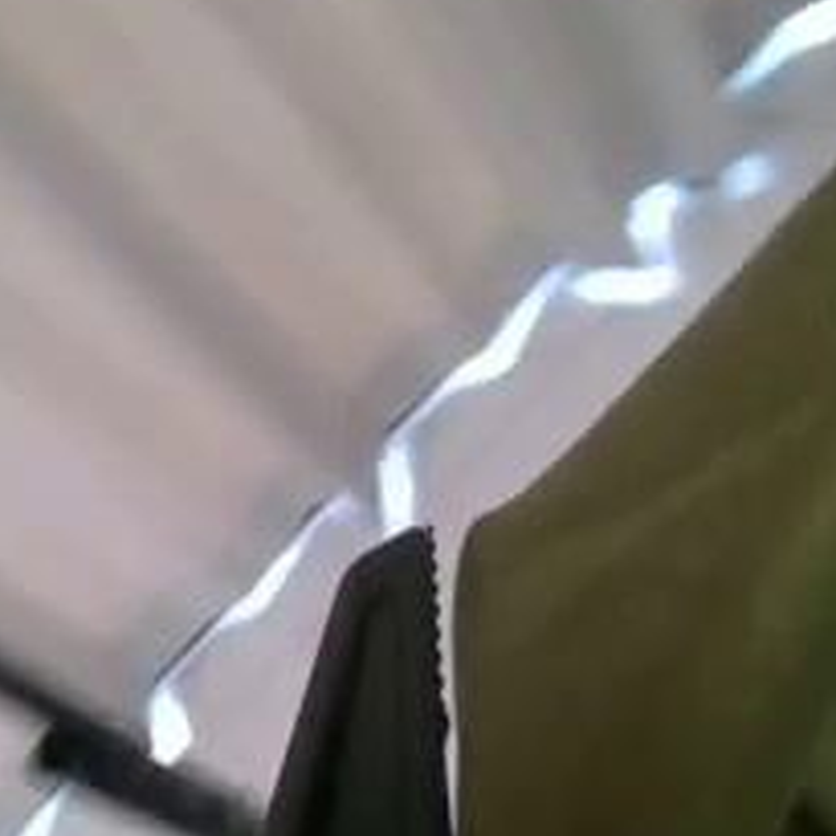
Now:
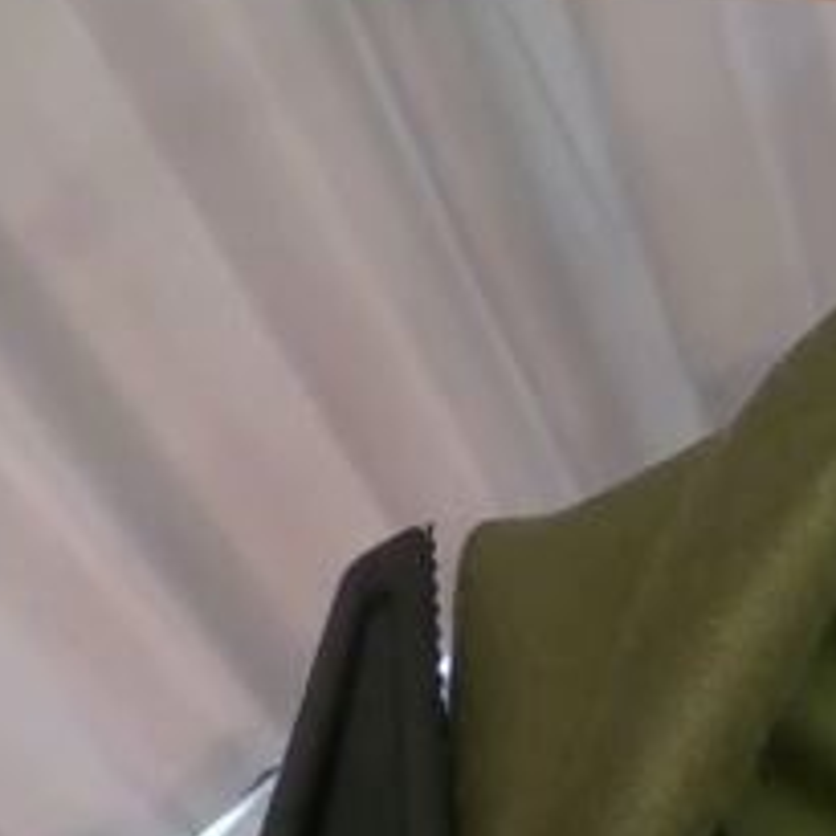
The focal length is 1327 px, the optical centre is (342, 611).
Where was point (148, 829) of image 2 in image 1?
[207, 588]
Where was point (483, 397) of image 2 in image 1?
[479, 82]
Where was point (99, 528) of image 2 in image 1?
[105, 291]
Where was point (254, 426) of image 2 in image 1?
[245, 154]
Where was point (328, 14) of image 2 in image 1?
out of view
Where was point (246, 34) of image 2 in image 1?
out of view
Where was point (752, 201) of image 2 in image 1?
out of view
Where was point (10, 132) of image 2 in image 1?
out of view
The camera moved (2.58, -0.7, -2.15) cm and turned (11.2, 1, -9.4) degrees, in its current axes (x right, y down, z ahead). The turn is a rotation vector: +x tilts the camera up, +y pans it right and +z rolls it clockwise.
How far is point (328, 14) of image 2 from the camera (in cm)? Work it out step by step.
In image 1: out of view, so can't triangulate
Depth ≈ 116.1 cm
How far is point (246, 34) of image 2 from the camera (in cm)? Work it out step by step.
In image 1: out of view, so can't triangulate
Depth ≈ 114.9 cm
